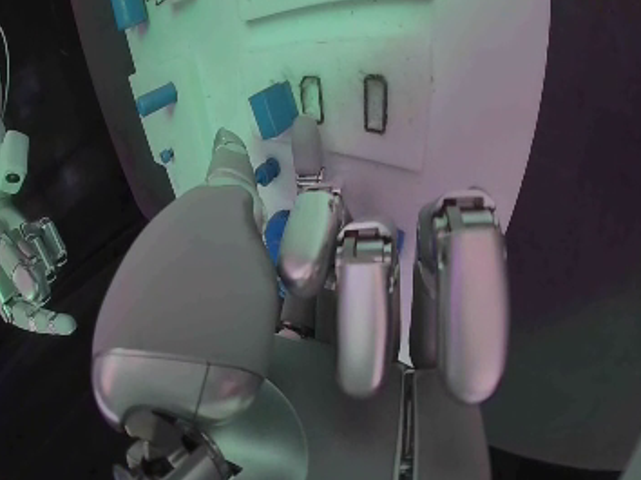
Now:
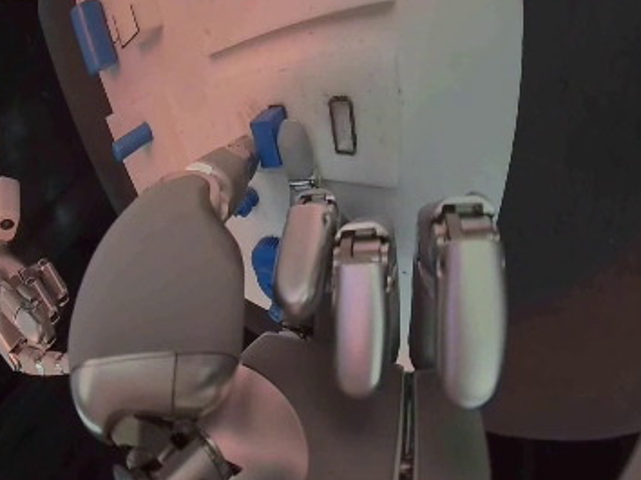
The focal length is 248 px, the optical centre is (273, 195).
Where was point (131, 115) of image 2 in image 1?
[156, 74]
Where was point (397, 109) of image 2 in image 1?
[428, 95]
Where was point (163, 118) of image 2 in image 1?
[190, 81]
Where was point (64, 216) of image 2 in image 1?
[71, 176]
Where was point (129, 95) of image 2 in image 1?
[156, 55]
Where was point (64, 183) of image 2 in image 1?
[74, 144]
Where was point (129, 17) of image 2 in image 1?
out of view
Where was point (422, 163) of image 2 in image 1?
[446, 152]
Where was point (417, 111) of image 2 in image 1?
[446, 100]
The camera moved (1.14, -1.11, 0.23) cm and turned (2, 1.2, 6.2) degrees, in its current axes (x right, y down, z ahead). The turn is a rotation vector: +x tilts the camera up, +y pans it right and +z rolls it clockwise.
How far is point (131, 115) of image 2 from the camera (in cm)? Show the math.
Same point in image 1: (156, 74)
Lens distortion: too large to triangulate
Estimated depth ≈ 23.2 cm
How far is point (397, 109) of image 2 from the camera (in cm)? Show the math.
Same point in image 1: (428, 95)
Lens distortion: too large to triangulate
Estimated depth ≈ 10.2 cm
